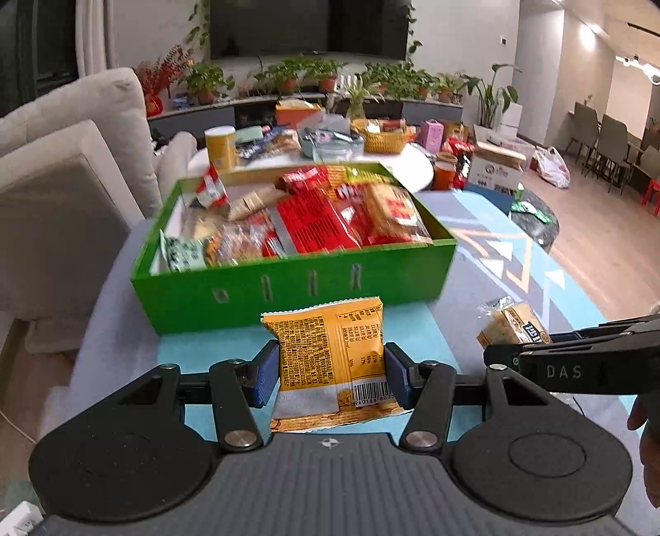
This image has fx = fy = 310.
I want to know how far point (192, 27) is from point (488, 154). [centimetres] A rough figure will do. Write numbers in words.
Two hundred twenty-four centimetres
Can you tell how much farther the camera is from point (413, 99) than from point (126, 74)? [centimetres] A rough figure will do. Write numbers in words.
One hundred ninety centimetres
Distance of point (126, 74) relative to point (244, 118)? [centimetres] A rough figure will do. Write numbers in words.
One hundred ninety centimetres
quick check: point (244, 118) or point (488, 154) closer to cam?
Point (488, 154)
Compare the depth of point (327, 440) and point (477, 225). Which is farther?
Point (477, 225)
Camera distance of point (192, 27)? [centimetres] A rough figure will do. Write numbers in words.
One hundred fifty-four centimetres
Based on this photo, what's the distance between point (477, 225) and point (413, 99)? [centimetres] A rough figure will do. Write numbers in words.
Two hundred thirty-six centimetres
